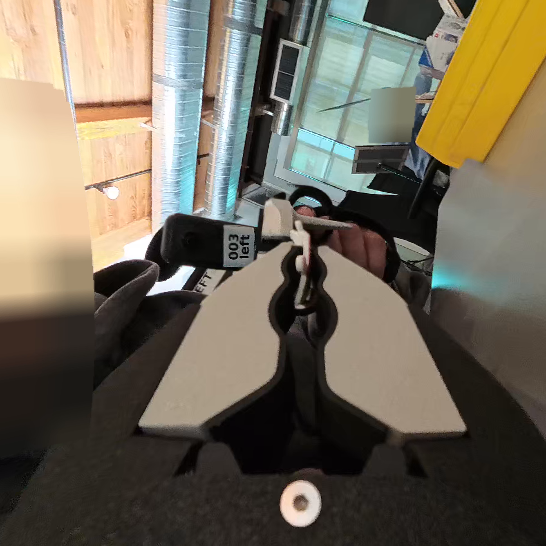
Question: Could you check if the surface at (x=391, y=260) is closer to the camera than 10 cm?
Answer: No.

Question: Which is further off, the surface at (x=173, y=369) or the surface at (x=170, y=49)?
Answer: The surface at (x=170, y=49).

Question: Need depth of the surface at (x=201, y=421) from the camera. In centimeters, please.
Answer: Approx. 6.5 cm.

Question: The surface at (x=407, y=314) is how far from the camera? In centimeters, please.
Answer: Approx. 8.8 cm.

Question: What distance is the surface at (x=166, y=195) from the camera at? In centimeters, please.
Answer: Approx. 343.8 cm.

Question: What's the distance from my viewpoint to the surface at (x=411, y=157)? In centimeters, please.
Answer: Approx. 224.0 cm.

